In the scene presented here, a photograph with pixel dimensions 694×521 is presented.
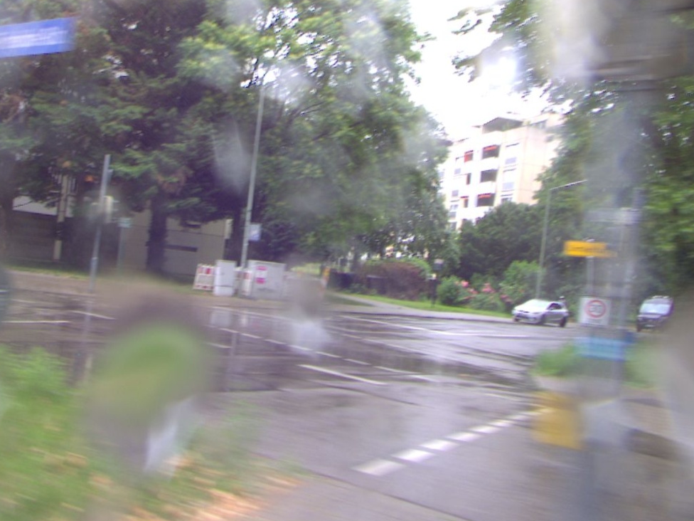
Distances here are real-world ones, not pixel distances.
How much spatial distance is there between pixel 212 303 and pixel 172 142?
319 inches

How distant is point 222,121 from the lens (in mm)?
28453

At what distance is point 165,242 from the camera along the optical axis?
113 feet

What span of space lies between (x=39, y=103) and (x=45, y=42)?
79.1ft

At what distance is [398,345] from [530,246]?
155 feet

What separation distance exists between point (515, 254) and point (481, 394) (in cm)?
5450

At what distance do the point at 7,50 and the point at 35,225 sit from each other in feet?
133

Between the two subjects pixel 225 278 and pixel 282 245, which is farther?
pixel 282 245

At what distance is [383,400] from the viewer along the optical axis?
9217mm

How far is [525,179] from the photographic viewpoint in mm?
80968

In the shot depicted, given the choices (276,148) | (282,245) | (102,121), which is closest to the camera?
(102,121)

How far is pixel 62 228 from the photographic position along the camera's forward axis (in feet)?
117

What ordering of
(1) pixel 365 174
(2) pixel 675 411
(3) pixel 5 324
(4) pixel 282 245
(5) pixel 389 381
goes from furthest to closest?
(4) pixel 282 245 → (1) pixel 365 174 → (2) pixel 675 411 → (5) pixel 389 381 → (3) pixel 5 324

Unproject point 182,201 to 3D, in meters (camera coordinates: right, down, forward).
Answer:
(-6.67, -2.33, 27.85)

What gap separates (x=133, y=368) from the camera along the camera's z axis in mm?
8558

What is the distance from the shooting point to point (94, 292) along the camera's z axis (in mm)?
22349

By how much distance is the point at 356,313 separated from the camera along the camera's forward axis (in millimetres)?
30015

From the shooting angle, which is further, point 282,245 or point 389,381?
point 282,245

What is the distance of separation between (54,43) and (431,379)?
31.4 ft

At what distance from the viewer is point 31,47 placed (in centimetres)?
415

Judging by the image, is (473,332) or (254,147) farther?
(254,147)

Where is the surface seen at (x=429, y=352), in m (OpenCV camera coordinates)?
(1.92, 2.11, 17.10)

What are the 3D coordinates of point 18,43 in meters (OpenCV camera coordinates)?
(-2.08, -1.33, 4.23)
